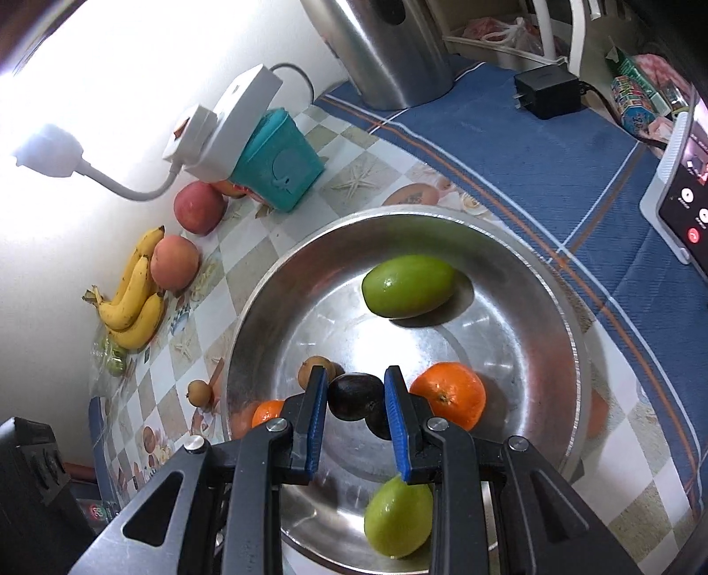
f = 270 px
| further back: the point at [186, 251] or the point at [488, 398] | point at [186, 251] |
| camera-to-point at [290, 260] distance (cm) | 18.9 |
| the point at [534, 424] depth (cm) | 11.0 |
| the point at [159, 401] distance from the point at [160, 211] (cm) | 28.9 |
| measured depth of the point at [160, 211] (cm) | 33.8 |
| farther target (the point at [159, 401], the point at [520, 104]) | point at [159, 401] |
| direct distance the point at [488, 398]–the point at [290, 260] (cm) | 15.8 |
